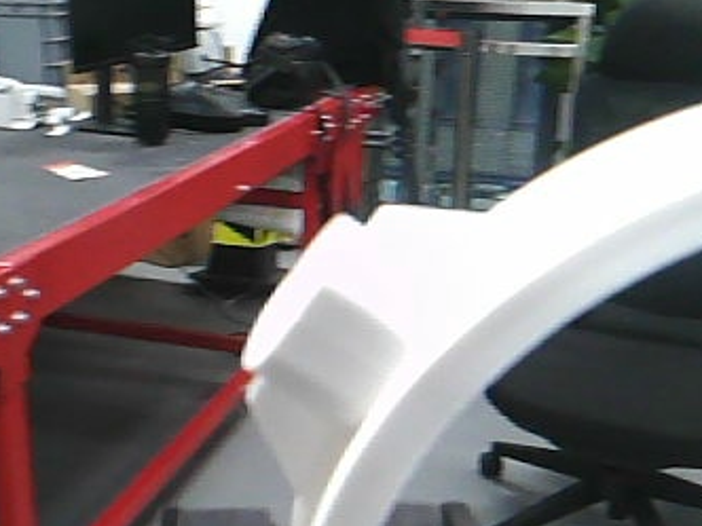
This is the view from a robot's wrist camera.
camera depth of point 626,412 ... 178 centimeters
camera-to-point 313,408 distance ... 10 centimeters
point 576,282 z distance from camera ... 8 centimeters
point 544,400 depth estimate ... 183 centimeters
